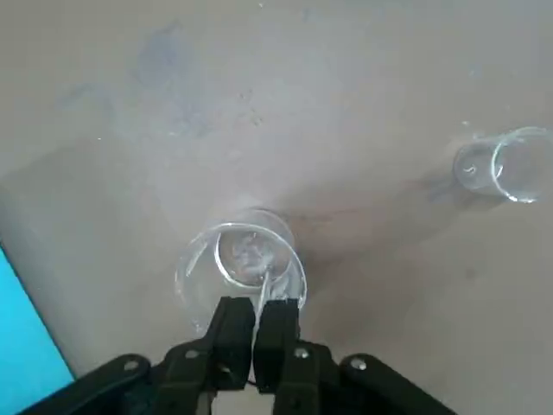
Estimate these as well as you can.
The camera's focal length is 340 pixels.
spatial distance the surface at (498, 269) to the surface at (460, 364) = 94 mm
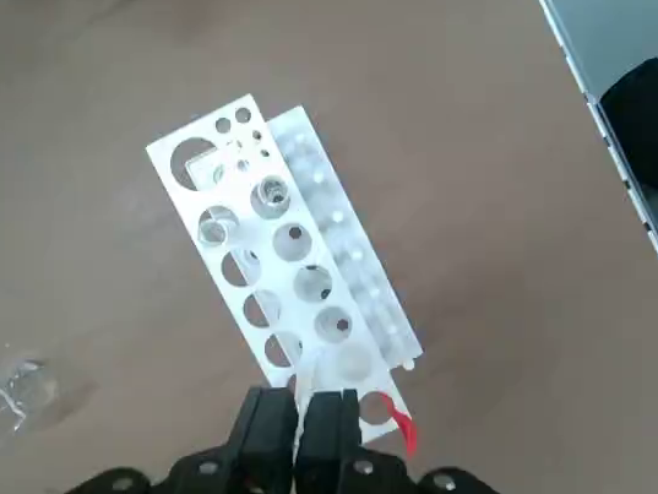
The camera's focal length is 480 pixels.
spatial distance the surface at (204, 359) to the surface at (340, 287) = 160 mm
